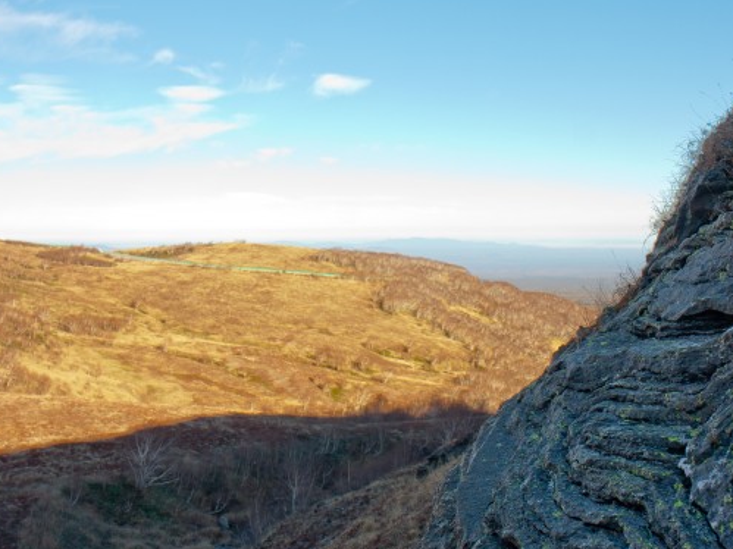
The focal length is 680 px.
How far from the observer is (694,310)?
840cm

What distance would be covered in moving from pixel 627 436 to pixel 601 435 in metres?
0.39

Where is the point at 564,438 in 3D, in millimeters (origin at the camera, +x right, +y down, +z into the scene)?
(2627, 2163, 8752)

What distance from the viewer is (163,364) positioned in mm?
66376

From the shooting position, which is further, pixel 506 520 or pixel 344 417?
pixel 344 417

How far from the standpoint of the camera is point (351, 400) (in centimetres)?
6662

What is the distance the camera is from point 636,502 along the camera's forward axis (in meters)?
6.51

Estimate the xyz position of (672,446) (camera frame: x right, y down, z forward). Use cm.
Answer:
(319, 180, 684)

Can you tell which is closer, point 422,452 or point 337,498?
point 337,498

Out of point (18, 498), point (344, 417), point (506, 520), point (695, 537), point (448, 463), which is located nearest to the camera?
point (695, 537)

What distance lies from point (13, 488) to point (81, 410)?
13.2m

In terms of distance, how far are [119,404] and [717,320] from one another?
49.6 m

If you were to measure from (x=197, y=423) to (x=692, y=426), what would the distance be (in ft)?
150

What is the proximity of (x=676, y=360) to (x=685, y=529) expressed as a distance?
2.67 m

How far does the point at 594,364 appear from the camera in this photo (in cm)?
946

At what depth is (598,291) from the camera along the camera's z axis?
15.0m

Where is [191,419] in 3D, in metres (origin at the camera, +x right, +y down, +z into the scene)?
(-12.50, 10.46, 49.96)

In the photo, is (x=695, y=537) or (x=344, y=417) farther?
(x=344, y=417)

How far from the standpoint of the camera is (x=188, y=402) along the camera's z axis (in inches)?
2315

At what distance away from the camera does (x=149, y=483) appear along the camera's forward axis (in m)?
39.6

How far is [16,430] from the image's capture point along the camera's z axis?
42.1 meters

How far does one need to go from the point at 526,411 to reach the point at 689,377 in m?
3.63

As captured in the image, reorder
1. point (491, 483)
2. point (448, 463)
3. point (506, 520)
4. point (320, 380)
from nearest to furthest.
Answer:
point (506, 520) → point (491, 483) → point (448, 463) → point (320, 380)
